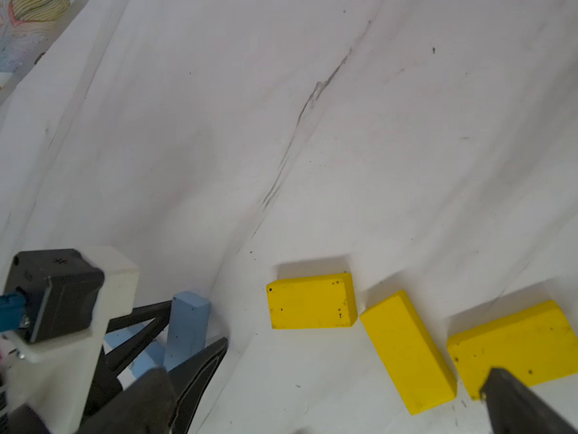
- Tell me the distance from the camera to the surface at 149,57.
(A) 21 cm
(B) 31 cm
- (B)
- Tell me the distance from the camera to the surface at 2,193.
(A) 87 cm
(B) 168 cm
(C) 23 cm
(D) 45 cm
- (D)
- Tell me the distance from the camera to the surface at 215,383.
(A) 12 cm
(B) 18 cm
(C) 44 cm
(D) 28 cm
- (D)
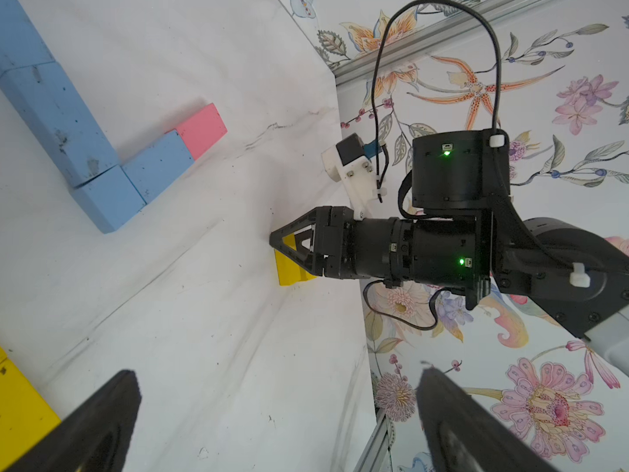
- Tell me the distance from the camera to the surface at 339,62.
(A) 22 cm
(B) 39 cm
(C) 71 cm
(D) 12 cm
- (C)
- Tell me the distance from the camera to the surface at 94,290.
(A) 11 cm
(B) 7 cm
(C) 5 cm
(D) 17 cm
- (D)
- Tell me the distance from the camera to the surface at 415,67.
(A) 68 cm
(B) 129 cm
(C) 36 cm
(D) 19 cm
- (A)
